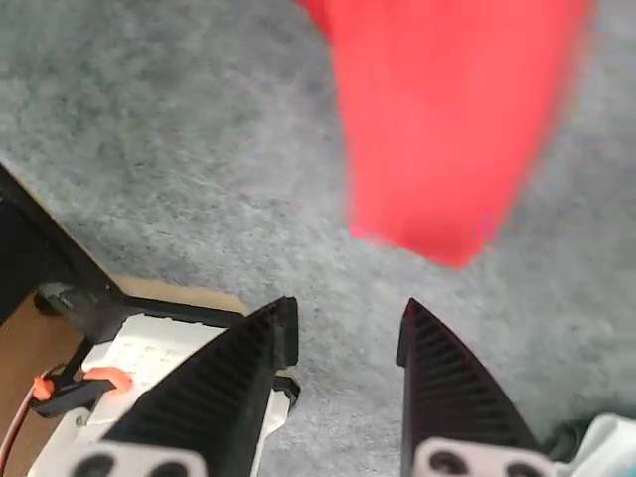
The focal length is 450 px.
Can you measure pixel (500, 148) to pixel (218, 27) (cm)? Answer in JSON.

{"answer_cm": 10.1}

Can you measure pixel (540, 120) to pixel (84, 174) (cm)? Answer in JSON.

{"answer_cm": 17.1}

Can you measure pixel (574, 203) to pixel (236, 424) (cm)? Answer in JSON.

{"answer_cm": 14.0}

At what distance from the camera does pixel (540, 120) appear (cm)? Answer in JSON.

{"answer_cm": 14.7}

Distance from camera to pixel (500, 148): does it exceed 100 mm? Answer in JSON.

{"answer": true}

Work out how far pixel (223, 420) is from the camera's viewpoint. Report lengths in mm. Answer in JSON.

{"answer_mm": 87}

